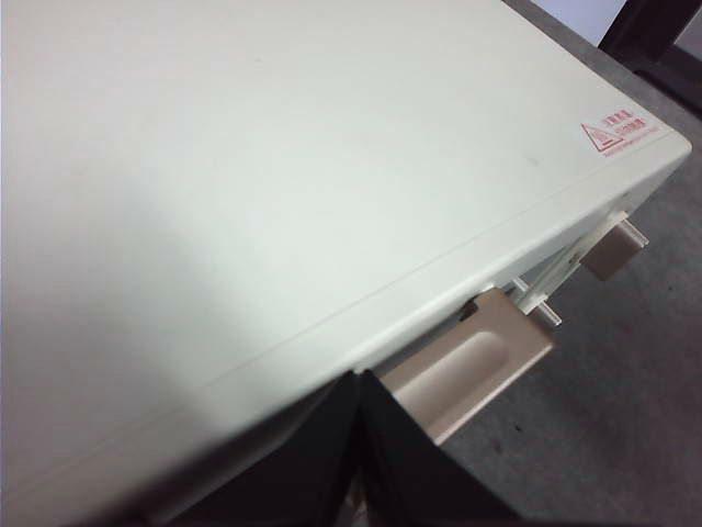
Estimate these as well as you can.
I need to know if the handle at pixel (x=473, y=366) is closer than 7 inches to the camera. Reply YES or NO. YES.
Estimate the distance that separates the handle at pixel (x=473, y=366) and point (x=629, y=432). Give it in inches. 11.9 inches.
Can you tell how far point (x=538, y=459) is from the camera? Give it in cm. 34.0 centimetres.
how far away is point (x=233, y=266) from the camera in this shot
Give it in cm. 12.6 centimetres.
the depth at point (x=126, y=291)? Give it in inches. 4.6 inches.
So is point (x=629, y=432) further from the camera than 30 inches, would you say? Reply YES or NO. NO.
